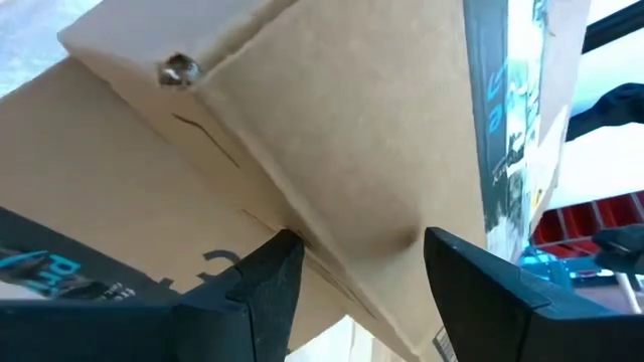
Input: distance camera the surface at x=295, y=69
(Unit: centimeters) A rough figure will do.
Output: 7 centimeters
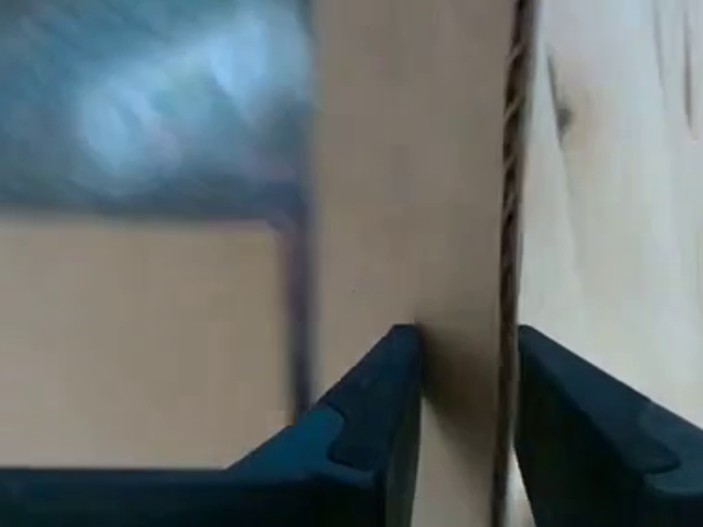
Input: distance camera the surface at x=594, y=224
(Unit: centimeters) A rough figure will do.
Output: 25 centimeters
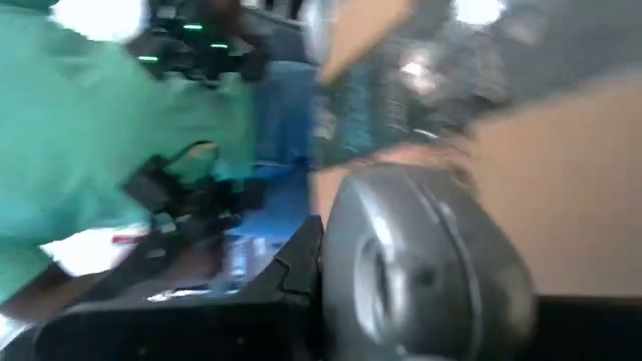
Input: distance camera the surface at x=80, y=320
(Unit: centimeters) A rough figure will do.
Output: 4 centimeters
